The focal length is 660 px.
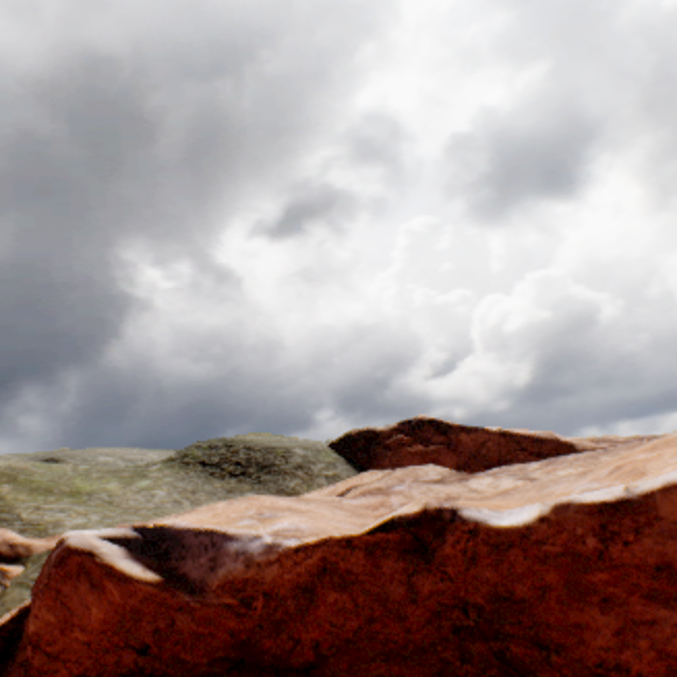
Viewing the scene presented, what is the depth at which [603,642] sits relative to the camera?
16367mm

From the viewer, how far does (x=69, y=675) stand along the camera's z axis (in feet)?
64.0

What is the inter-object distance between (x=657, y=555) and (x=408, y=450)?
5006 centimetres

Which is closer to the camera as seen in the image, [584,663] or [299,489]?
[584,663]

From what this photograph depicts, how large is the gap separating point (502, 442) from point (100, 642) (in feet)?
163

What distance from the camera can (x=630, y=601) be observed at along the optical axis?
52.8 ft

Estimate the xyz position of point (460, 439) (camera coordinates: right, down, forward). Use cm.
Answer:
(1099, 915, 6428)

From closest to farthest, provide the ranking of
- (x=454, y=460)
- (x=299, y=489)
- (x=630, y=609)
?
(x=630, y=609)
(x=299, y=489)
(x=454, y=460)

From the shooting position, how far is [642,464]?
19.8 meters

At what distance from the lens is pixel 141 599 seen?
18.6 m

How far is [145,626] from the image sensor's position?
18896 millimetres

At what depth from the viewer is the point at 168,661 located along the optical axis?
755 inches

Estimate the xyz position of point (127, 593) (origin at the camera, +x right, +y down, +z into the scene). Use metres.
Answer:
(-5.97, 7.00, 18.77)

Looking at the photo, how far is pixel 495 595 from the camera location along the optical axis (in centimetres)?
1706

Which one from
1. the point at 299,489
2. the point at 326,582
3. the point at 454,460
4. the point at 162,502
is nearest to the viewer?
the point at 326,582

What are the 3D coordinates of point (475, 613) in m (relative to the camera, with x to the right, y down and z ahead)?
(3.27, 6.74, 17.62)

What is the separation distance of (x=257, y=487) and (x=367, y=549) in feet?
133

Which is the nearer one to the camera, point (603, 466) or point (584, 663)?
point (584, 663)

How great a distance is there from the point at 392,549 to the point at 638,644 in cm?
569

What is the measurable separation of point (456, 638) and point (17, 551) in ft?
86.6

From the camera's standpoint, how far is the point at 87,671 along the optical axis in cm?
1943

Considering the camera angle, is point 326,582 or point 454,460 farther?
point 454,460

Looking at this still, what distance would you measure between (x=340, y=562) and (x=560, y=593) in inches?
205
